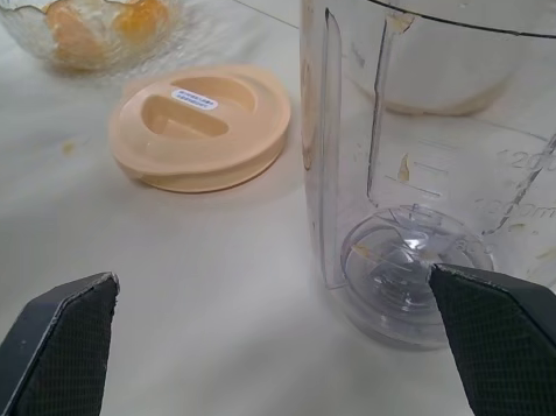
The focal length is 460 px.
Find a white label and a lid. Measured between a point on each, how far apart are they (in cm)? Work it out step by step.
White label: pixel (197, 100), depth ≈ 31.4 cm
Lid: pixel (191, 129), depth ≈ 32.1 cm
Difference in the image plane ≈ 1.8 cm
Depth difference = 32.1 - 31.4 = 0.7 cm
Total distance = √(difference in the image plane² + depth difference²) = √(1.8² + 0.7²) = 1.9 cm
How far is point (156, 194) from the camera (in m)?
0.30
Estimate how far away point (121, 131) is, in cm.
31.4
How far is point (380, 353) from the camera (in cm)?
20.9
